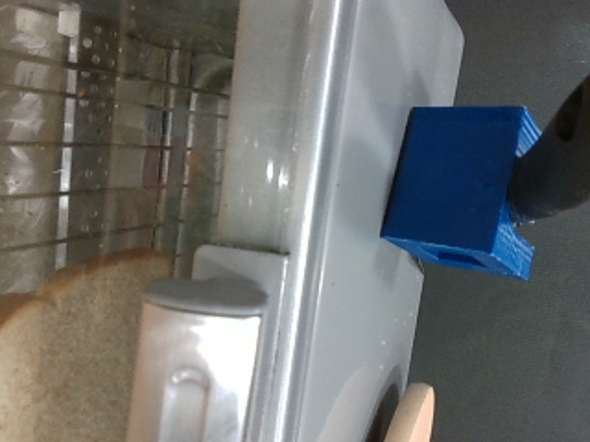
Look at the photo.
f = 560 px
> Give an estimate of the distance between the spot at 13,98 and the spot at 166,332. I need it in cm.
20.8 cm.
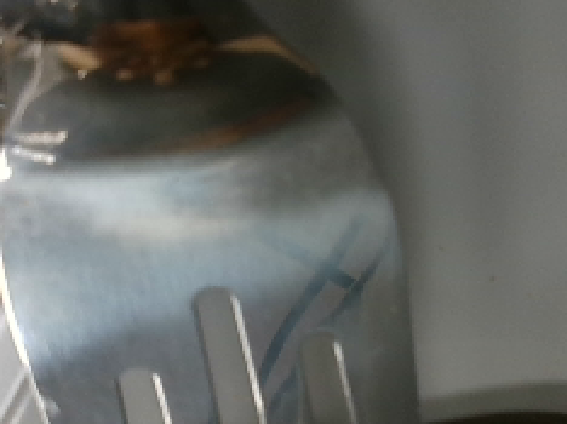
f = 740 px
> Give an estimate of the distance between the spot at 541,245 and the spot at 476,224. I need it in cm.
1.4 cm.
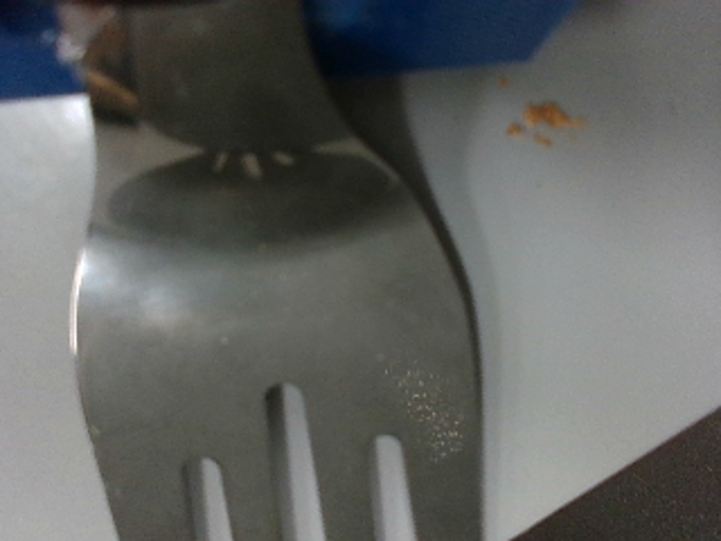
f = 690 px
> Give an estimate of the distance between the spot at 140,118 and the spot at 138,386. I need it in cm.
3.1 cm.
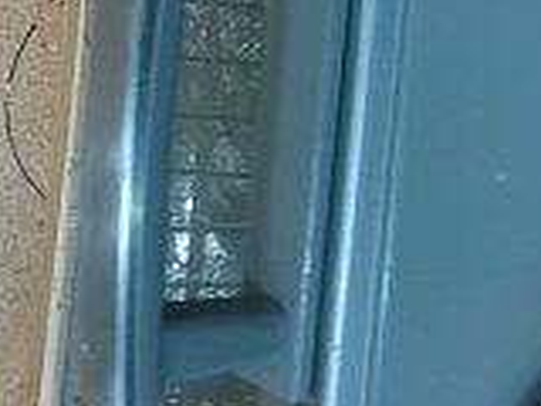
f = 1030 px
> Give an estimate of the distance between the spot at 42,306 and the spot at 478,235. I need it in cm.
27.0 cm.
